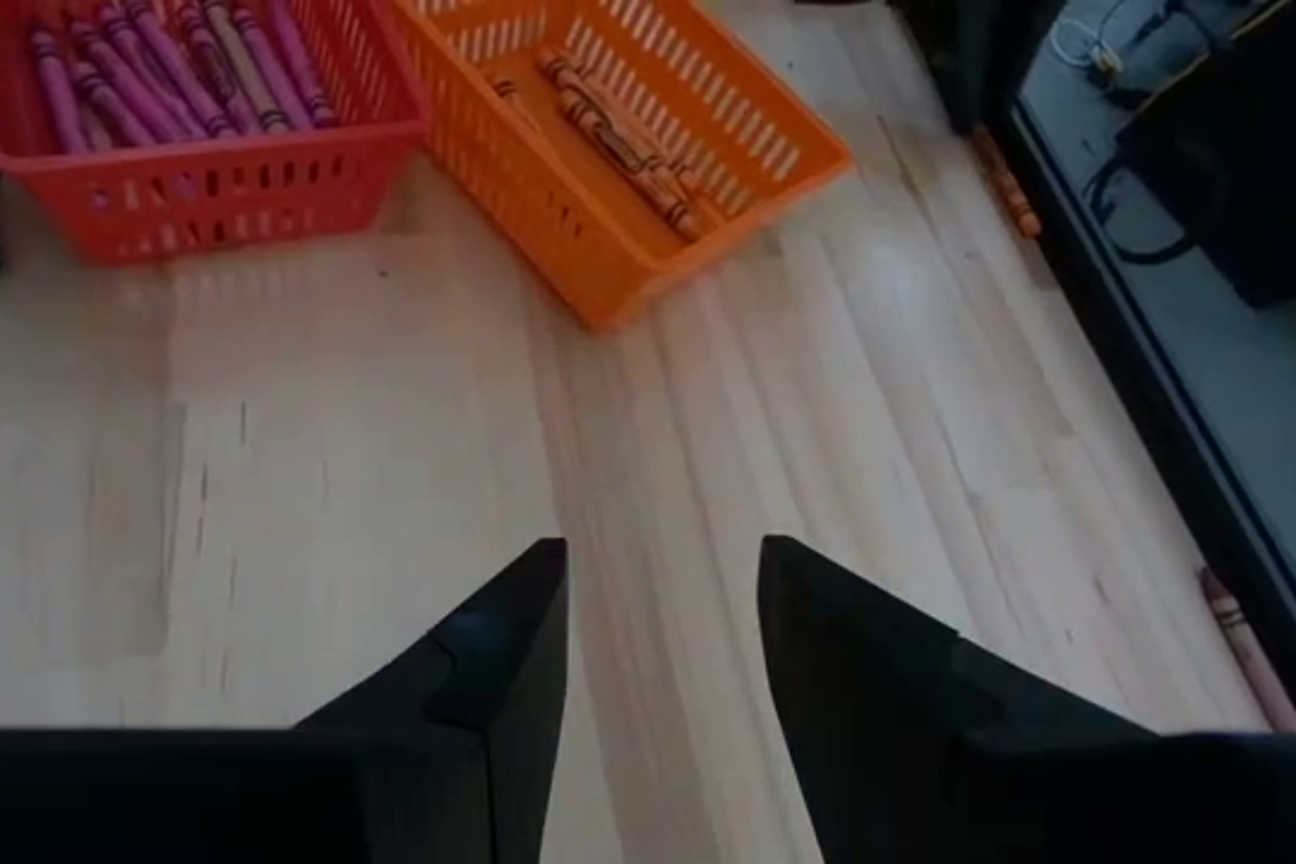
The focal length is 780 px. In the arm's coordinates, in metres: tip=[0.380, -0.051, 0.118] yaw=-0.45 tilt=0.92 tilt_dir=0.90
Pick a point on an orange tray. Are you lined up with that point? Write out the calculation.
Orange tray: at (718, 109)
Spot straight below the gripper: (504, 720)
Gap right in the image: about 0.062 m
Gap up in the image: about 0.224 m
Image right, in the arm's axes = (cos(yaw), sin(yaw)) = (cos(-0.45), sin(-0.45)) = (0.900, -0.435)
Image up, in the arm's axes = (-sin(yaw), cos(yaw)) = (0.435, 0.900)
Move = gap right * image right + gap up * image up = 0.062 * (0.900, -0.435) + 0.224 * (0.435, 0.900) = (0.153, 0.175) m
New position = tip + move = (0.380, -0.051) + (0.153, 0.175) = (0.533, 0.124) m
Distance to move = sqrt(0.153^2 + 0.175^2) = 0.232 m
Lined up (within 0.02 m)? 0.232 >= 0.02, so no
